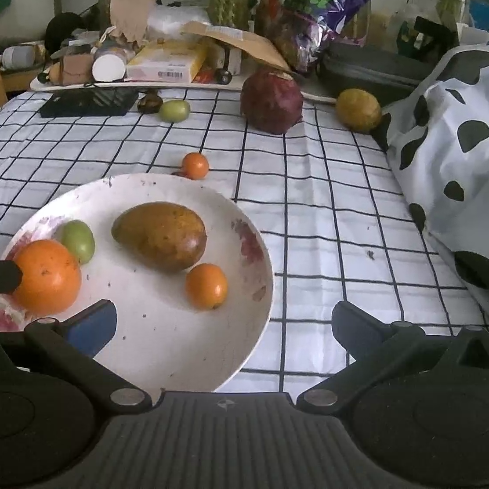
Looking through the camera, the brown mango is about 9 inches away.
Between the yellow fruit at <358, 110> and the small orange fruit at <195, 165>, the one lying at greater depth is the yellow fruit.
Looking at the dark round fruit at <149, 101> and the green fruit at <78, 241>, the one further back is the dark round fruit.
When the big dark red fruit at <272, 100> and the white flowered plate are compared by camera distance, the farther is the big dark red fruit.
